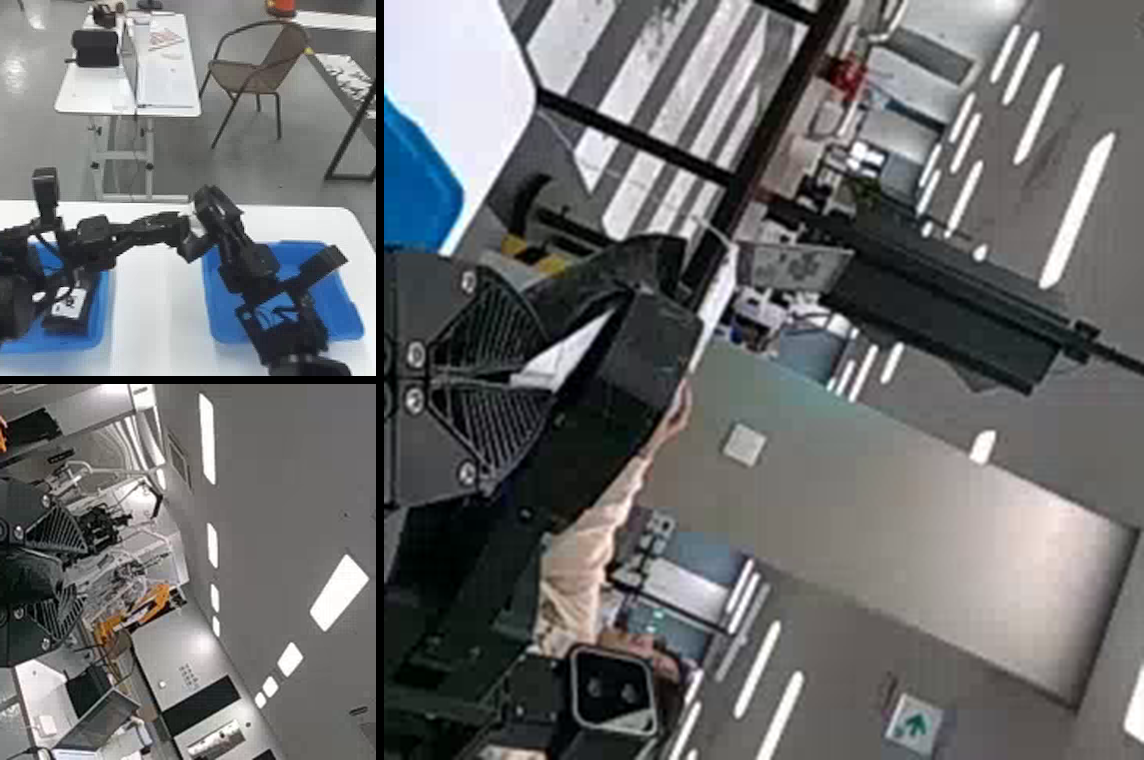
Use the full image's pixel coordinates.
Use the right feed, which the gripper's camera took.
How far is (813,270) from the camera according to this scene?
1.670 metres

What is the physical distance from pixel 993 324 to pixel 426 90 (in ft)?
5.388

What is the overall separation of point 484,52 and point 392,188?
0.661 ft

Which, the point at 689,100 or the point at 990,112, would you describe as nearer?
the point at 689,100

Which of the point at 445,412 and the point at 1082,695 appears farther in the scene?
the point at 1082,695

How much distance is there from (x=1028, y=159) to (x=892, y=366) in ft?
7.860

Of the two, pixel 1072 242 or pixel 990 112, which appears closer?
pixel 1072 242

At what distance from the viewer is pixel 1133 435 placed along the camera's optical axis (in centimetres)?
311.7

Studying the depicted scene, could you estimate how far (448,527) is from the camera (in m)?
0.228

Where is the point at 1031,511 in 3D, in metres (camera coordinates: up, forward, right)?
(-0.513, 2.657, 1.041)

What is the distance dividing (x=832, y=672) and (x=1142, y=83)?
4923 mm

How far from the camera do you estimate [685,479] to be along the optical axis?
2639 millimetres

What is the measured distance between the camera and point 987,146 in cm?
769.9

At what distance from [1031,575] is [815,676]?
3329 millimetres

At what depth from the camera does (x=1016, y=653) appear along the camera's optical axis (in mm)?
2602

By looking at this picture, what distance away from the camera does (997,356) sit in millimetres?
1945

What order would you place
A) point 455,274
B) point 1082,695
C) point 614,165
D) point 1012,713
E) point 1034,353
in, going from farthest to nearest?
point 614,165 → point 1012,713 → point 1082,695 → point 1034,353 → point 455,274

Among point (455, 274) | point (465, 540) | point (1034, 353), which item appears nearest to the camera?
point (455, 274)

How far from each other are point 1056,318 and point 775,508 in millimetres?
1243

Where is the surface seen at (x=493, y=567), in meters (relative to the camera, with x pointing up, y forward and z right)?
(-0.061, 0.222, -0.088)

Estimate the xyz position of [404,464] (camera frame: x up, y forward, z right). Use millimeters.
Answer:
(-20, 162, -85)

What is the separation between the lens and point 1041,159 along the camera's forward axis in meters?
6.317

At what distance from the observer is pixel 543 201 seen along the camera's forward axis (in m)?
2.692
